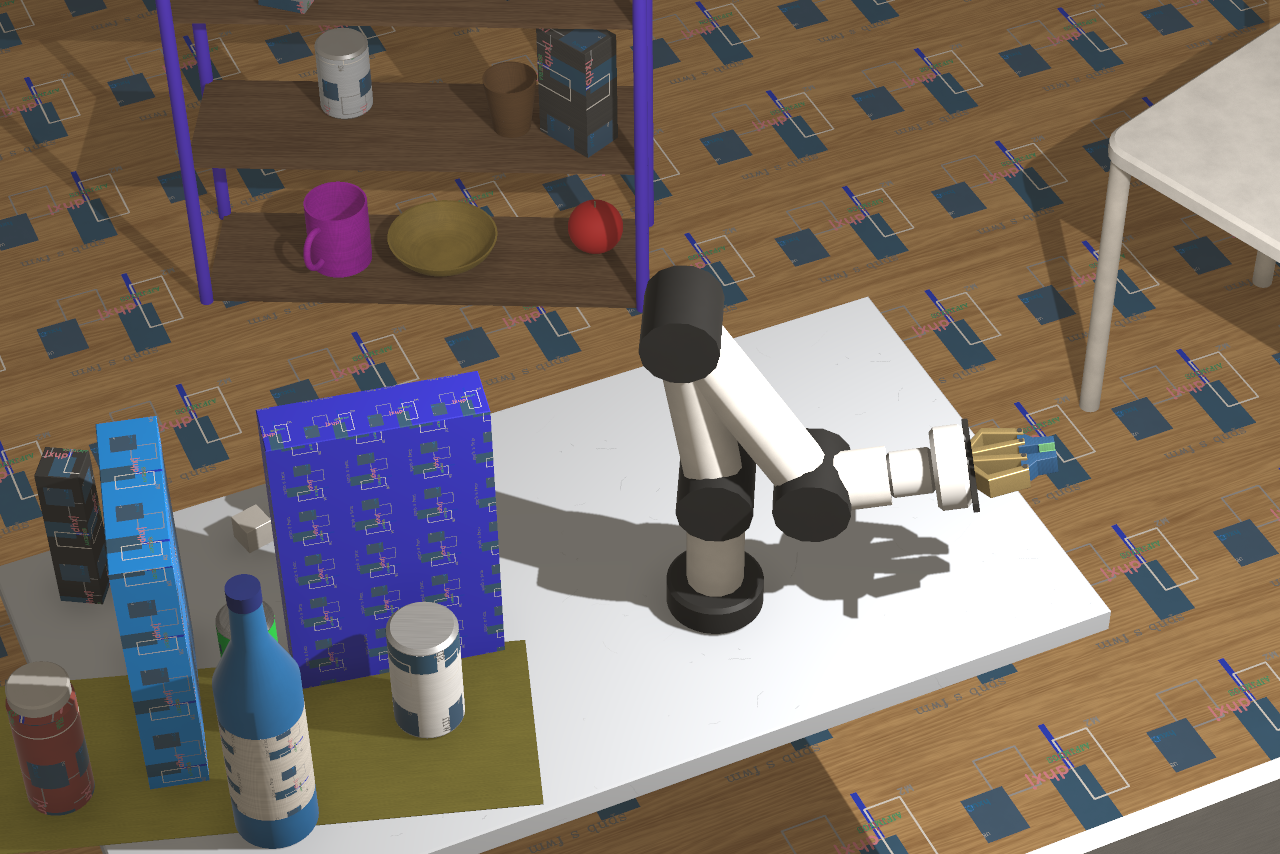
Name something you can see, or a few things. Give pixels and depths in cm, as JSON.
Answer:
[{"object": "box", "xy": [73, 524], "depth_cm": 275.8}, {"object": "jar", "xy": [49, 738], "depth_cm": 256.5}]

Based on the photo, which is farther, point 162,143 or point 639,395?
point 162,143

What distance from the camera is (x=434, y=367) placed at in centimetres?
411.3

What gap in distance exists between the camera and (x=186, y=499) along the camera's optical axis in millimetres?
3928

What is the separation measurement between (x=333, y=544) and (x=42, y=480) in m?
0.30

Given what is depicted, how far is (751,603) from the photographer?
109.63 inches

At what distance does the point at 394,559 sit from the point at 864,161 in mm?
1936

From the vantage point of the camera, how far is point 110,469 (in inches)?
100.75

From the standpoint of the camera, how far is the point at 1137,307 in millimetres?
4192

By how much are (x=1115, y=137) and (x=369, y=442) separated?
1499 mm

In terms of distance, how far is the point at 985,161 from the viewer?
4437 mm

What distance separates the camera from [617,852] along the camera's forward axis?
137.43 inches

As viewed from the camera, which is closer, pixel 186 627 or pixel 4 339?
pixel 186 627

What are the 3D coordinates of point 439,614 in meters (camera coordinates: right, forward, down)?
(-0.182, 2.653, 0.170)

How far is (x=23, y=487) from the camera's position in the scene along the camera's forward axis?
3.95 meters

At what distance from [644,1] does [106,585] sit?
132.1 cm

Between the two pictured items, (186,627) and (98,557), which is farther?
(98,557)

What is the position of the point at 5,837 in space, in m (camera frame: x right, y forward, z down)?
(-0.570, 2.627, 0.369)
